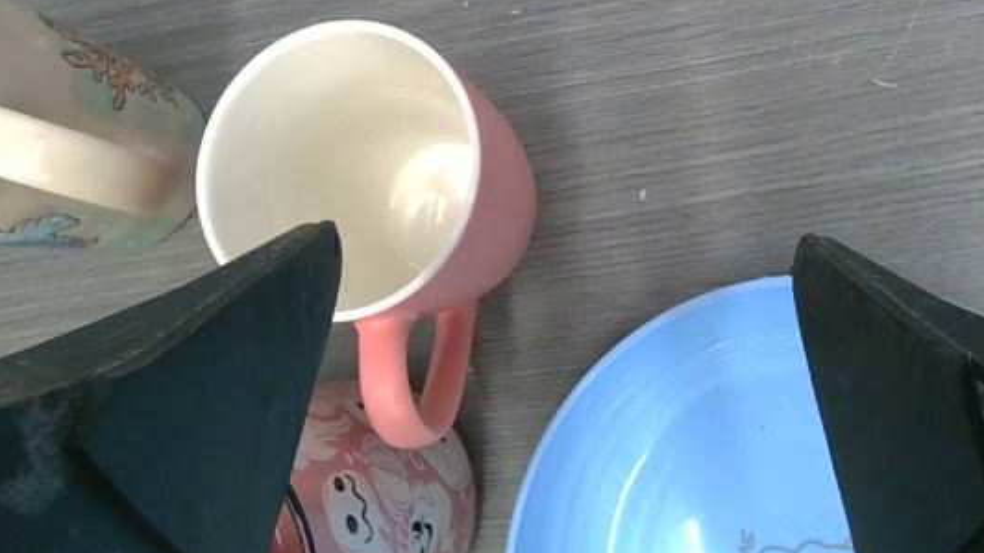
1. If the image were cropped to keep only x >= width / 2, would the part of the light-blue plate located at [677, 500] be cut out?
no
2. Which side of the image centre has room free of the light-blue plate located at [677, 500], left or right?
left
